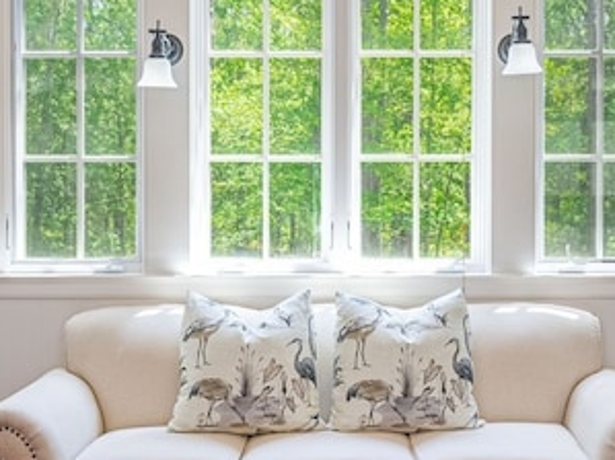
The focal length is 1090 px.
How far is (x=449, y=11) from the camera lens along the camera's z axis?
4.30 m

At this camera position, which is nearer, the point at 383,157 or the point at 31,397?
the point at 31,397

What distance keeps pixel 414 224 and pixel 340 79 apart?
650mm

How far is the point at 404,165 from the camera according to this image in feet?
14.2

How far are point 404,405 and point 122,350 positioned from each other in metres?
1.05

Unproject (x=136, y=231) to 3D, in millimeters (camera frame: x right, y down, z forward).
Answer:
(-678, 4, 4370)

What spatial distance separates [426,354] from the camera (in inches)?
149

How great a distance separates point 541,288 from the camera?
4.20 meters

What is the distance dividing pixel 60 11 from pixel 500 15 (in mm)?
1735

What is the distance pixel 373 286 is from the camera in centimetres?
421

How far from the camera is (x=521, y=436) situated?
3.65 metres

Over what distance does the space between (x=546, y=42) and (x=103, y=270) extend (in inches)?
77.6

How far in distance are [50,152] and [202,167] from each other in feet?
1.99

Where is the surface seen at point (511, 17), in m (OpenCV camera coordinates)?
(0.79, -0.82, 4.20)

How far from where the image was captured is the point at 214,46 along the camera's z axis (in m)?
4.35

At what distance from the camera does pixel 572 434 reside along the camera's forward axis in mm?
3747

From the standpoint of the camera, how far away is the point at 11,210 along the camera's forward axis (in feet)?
14.3

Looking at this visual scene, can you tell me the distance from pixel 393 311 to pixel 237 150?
946mm

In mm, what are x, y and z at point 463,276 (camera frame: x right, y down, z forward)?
(603, 178, 4199)

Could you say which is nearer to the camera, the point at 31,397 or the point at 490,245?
the point at 31,397

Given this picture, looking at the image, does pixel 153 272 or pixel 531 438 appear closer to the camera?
pixel 531 438
